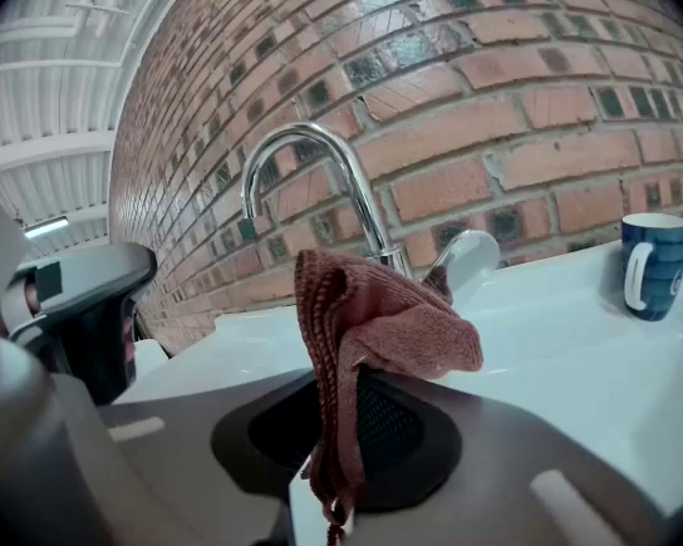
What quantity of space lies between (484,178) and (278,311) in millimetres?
387

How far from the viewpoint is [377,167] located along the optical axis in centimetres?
21.8

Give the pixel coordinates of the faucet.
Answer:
(353, 176)

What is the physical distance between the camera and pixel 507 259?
183 mm

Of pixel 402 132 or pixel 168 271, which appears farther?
pixel 168 271

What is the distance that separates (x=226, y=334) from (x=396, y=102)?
538mm

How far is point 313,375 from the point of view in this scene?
8.8cm

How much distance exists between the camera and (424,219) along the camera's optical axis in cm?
21.3

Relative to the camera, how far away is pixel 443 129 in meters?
0.173

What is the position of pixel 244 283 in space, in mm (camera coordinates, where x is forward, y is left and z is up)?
(386, 211, -21)

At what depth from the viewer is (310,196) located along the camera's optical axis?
0.871 ft

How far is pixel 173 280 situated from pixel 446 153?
870 mm

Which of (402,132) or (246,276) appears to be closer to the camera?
(402,132)

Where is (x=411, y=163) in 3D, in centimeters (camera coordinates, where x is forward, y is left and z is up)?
(20.1, -8.3, 13.1)

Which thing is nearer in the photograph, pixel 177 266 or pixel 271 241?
pixel 271 241

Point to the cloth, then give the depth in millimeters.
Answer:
[377,314], 98 millimeters

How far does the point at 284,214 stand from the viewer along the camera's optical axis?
29.3cm

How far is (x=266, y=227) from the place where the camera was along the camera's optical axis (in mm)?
316

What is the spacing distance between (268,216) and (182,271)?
0.462 m
